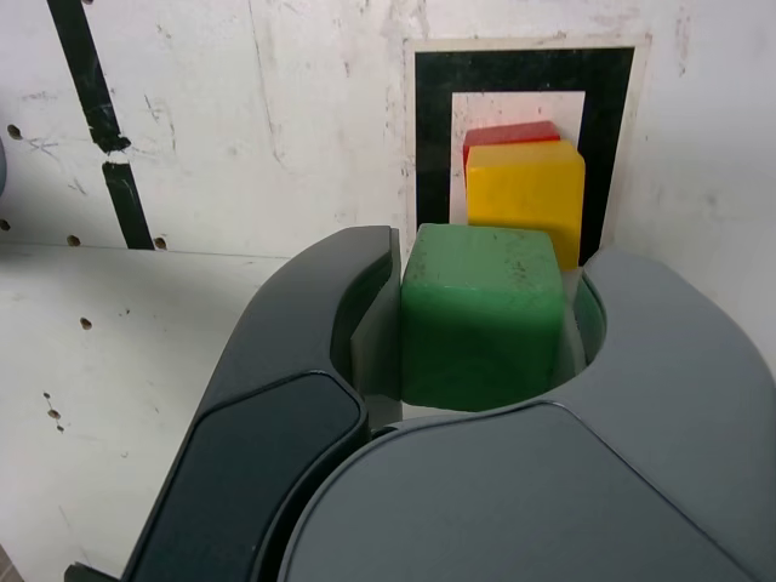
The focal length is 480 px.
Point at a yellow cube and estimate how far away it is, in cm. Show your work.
Position in the image: (526, 194)
Opposite edges: (467, 205), (582, 205)
Span in pixels = 582 − 467 = 115 px
Physical span ≈ 3.8 cm
Distance from the camera = focal length × physical span / span in pixels = 480 × 3.8 / 115 = 15.9 cm
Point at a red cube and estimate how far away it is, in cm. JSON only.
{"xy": [508, 133], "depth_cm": 20.7}
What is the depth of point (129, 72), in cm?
25.1
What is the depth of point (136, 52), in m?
0.245
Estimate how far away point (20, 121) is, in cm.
27.8
